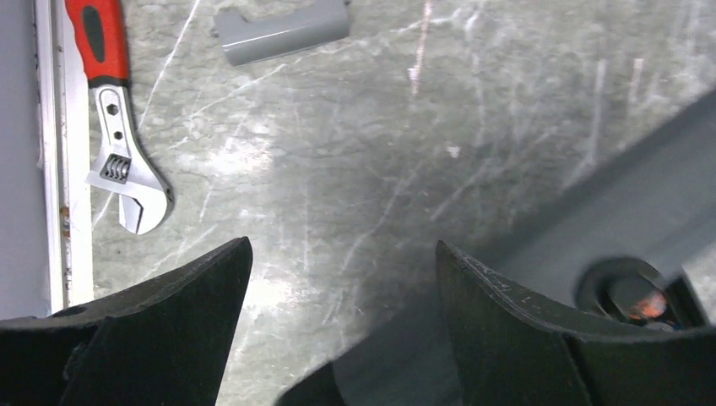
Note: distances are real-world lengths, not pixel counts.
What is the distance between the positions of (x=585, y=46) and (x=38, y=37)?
1.616ft

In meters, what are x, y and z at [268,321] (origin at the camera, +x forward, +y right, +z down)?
(0.357, -0.087, 0.114)

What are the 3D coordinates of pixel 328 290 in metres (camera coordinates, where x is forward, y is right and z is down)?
(0.359, -0.028, 0.084)

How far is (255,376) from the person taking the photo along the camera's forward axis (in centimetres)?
36.5

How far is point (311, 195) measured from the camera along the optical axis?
0.340m

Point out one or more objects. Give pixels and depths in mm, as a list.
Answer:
- red-handled wrench (118,161): 302 mm

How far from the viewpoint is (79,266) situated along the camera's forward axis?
331 mm

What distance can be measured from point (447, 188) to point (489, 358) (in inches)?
10.94

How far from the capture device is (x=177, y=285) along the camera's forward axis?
0.093 metres

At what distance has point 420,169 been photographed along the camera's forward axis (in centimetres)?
34.9

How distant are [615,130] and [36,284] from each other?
0.589m

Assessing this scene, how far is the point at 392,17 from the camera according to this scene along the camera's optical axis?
0.321m

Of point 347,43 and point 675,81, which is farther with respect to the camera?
point 675,81

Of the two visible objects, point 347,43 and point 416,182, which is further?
point 416,182

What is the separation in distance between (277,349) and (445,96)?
0.295 m

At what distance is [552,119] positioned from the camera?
1.174 feet

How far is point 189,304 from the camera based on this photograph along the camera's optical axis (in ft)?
0.310

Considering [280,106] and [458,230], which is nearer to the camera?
[280,106]
